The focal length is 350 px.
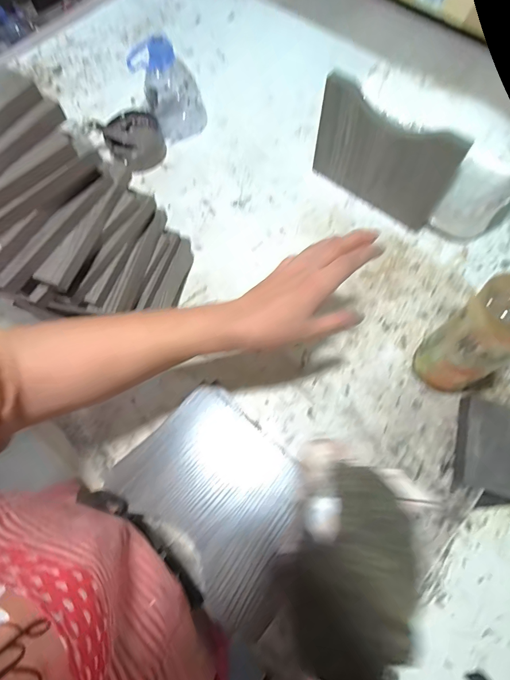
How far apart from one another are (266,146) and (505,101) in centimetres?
45.6

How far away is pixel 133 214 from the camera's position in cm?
37.3

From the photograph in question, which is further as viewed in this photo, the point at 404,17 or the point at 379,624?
the point at 404,17

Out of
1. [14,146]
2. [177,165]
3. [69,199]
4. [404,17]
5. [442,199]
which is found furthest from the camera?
[404,17]

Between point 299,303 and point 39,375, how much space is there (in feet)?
0.692

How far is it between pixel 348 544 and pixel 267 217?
0.458m

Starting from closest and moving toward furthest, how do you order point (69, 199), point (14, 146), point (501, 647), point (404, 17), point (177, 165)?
point (14, 146) → point (69, 199) → point (501, 647) → point (177, 165) → point (404, 17)

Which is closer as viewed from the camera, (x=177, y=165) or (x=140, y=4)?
(x=177, y=165)

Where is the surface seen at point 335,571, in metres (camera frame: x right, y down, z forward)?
(0.052, 0.151, 0.226)

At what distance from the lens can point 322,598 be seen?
0.224 meters

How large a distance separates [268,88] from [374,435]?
0.641 metres

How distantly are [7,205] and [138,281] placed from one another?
0.148 m

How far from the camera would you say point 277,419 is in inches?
16.94

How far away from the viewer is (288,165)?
0.586 m

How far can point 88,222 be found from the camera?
338mm

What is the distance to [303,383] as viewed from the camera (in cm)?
44.6

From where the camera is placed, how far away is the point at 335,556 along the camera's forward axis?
0.232m

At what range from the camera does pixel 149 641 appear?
20.4 centimetres

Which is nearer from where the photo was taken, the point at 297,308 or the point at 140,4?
the point at 297,308

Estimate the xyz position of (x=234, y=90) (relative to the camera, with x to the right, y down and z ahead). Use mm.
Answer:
(-39, -461, 656)

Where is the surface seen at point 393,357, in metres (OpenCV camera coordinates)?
(0.180, 0.023, 0.461)

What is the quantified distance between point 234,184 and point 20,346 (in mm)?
436

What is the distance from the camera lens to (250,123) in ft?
2.057
